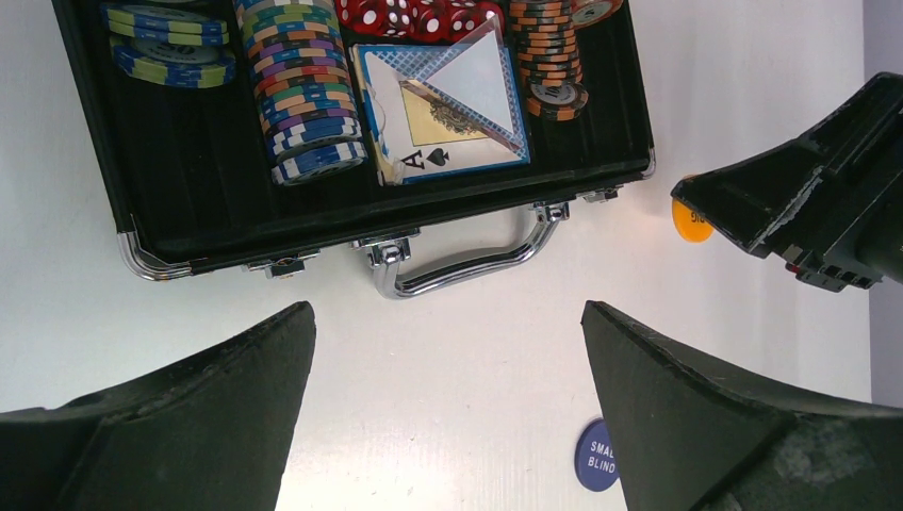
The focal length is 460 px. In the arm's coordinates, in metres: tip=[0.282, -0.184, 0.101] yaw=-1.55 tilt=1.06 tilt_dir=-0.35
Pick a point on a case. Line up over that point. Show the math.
Case: at (204, 215)
Going straight down, the gripper lands at: (349, 304)
Gap right in the image ~ -0.066 m
Gap up in the image ~ 0.038 m
Image right, in the arm's axes = (cos(yaw), sin(yaw)) = (cos(-1.55), sin(-1.55)) = (0.021, -1.000)
Image up, in the arm's axes = (-sin(yaw), cos(yaw)) = (1.000, 0.021)
Move = gap right * image right + gap up * image up = -0.066 * (0.021, -1.000) + 0.038 * (1.000, 0.021) = (0.037, 0.067) m
New position = tip + move = (0.282, -0.184) + (0.037, 0.067) = (0.319, -0.117) m
Distance to move = sqrt(0.037**2 + 0.067**2) = 0.077 m
Lined up to begin with (within 0.02 m)? 0.077 >= 0.02, so no
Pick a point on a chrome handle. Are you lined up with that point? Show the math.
Chrome handle: at (390, 249)
Going straight down, the gripper lands at: (349, 304)
Gap right in the image ~ 0.010 m
Gap up in the image ~ 0.026 m
Image right, in the arm's axes = (cos(yaw), sin(yaw)) = (cos(-1.55), sin(-1.55)) = (0.021, -1.000)
Image up, in the arm's axes = (-sin(yaw), cos(yaw)) = (1.000, 0.021)
Move = gap right * image right + gap up * image up = 0.010 * (0.021, -1.000) + 0.026 * (1.000, 0.021) = (0.026, -0.009) m
New position = tip + move = (0.282, -0.184) + (0.026, -0.009) = (0.308, -0.193) m
Distance to move = sqrt(0.026**2 + (-0.009)**2) = 0.028 m
Lined up (within 0.02 m)? 0.028 >= 0.02, so no
